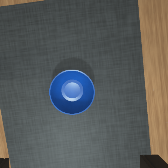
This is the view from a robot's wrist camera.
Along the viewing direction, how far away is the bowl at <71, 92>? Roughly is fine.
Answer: 42 centimeters
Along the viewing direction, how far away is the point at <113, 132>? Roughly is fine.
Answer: 44 centimeters
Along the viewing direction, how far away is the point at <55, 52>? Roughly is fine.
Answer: 41 centimeters
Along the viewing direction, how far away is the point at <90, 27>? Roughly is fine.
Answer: 41 centimeters
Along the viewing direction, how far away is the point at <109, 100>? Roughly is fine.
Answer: 43 centimeters
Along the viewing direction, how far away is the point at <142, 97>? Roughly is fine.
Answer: 44 centimeters
